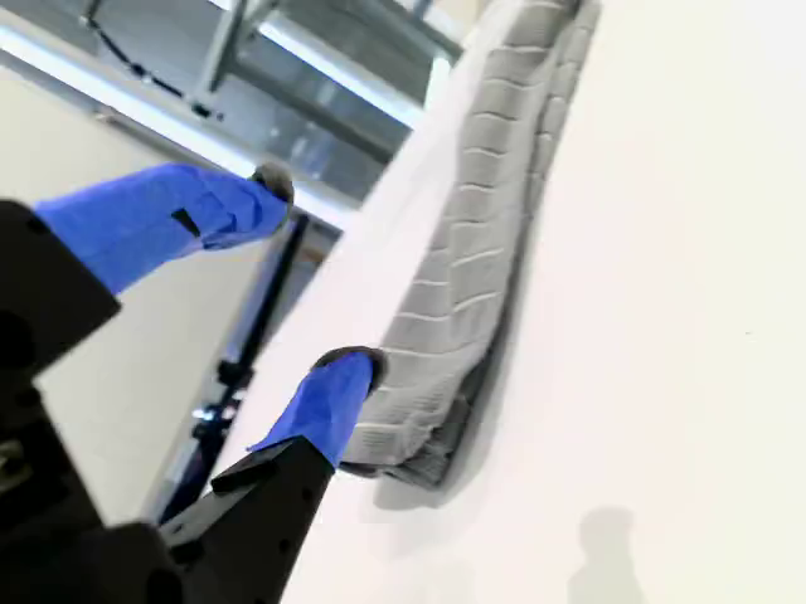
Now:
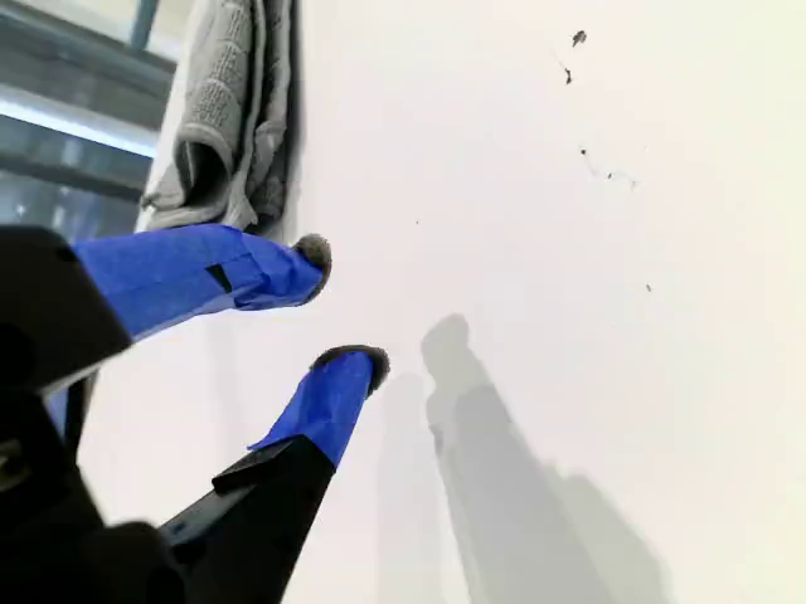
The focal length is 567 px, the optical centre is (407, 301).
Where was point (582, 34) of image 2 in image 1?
out of view
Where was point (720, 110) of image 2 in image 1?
out of view
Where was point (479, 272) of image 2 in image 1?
out of view
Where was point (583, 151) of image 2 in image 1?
out of view
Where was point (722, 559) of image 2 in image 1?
out of view
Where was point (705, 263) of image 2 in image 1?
out of view
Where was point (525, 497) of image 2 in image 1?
out of view
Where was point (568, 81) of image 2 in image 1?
out of view
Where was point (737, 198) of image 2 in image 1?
out of view
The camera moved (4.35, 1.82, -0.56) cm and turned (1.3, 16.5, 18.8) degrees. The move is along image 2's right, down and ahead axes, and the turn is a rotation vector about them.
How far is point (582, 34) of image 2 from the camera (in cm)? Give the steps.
Match in image 1: out of view, so can't triangulate
Estimated depth ≈ 13.8 cm
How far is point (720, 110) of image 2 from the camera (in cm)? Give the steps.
Match in image 1: out of view, so can't triangulate
Estimated depth ≈ 10.5 cm
